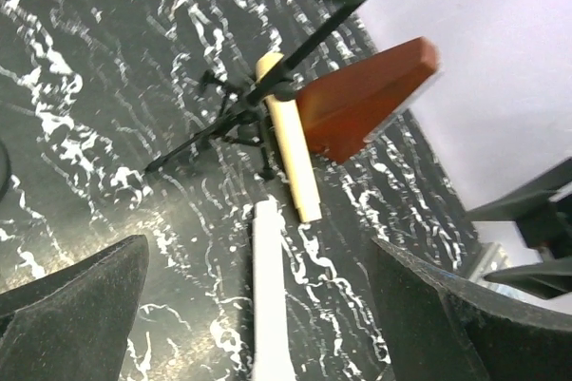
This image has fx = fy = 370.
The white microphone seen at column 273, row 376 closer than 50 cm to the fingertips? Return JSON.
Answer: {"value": true}
